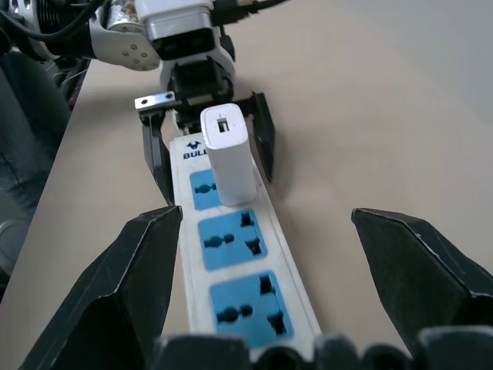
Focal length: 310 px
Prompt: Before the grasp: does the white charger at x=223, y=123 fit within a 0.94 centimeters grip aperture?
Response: no

